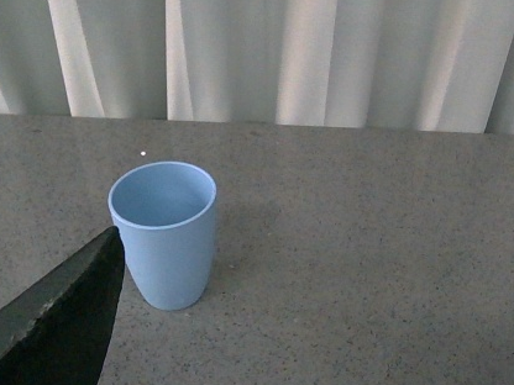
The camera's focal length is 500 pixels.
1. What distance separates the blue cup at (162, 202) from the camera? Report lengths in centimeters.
41.4 cm
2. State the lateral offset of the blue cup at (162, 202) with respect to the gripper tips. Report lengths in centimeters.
10.6 cm to the left
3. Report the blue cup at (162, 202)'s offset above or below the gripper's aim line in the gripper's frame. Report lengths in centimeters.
18.2 cm down
